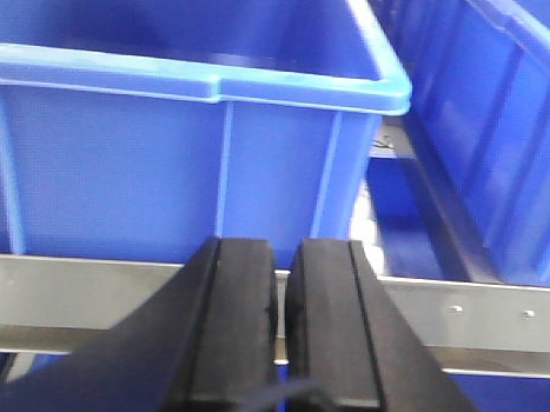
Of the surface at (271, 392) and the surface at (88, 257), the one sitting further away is the surface at (88, 257).
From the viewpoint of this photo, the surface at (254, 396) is 77 millimeters away.
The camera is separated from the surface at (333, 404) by 76 millimeters.
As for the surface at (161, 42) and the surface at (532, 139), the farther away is the surface at (161, 42).
